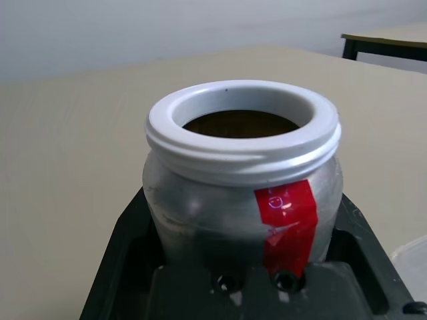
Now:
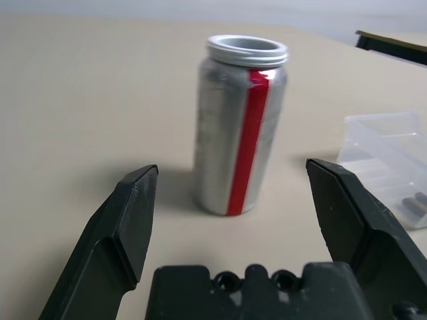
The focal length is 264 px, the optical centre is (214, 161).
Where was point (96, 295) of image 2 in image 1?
on the gripper
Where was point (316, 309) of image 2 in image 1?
on the gripper
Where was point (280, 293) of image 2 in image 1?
on the gripper
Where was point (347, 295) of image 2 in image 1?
on the gripper
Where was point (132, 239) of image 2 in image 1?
on the gripper
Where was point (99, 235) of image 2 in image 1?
on the gripper
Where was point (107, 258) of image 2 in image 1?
on the gripper
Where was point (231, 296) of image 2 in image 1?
on the gripper
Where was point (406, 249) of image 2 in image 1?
on the gripper
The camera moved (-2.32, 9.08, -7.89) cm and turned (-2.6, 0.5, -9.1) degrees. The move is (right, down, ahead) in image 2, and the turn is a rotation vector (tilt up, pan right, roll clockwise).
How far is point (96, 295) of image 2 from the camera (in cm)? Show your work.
Same point in image 1: it moves with the camera, so can't triangulate
Depth ≈ 7.1 cm
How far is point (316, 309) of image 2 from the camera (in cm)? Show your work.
Same point in image 1: it moves with the camera, so can't triangulate
Depth ≈ 5.3 cm
